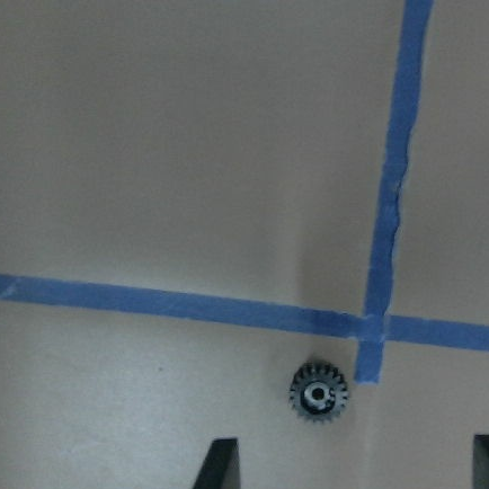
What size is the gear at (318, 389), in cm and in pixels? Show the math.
True size ≈ 2.3 cm
Edge pixels: (318, 361), (318, 420)
Apparent size = 420 - 361 = 59 px
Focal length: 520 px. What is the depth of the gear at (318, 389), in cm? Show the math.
Depth = focal length × true size / apparent size = 520 × 2.3 / 59 = 20.3 cm
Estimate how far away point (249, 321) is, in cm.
20.0
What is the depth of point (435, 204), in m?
0.193
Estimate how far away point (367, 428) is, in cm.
20.5
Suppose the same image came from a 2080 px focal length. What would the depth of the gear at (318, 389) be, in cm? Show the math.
Depth = focal length × true size / apparent size = 2080 × 2.3 / 59 = 81.1 cm
